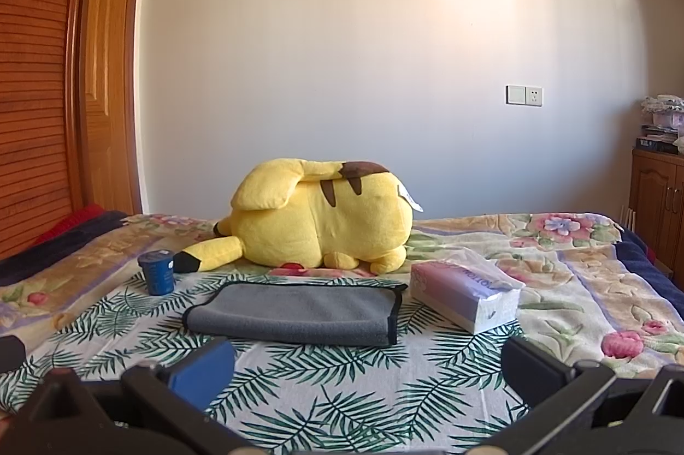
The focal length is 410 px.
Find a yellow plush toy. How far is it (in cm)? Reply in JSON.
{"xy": [338, 215], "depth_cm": 77.5}
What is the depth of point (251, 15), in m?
1.565
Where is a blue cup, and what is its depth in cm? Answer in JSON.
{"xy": [156, 264], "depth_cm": 59.1}
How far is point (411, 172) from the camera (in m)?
1.723
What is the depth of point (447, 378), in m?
0.415
